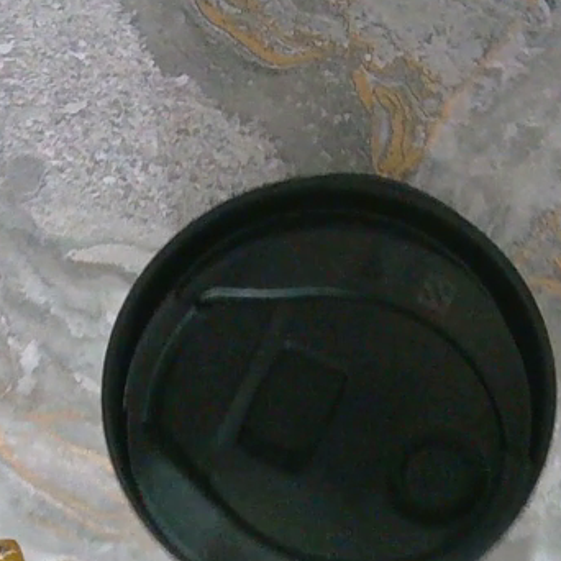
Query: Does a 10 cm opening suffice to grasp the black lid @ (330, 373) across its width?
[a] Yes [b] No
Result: [a]
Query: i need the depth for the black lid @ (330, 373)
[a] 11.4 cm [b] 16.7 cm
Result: [a]
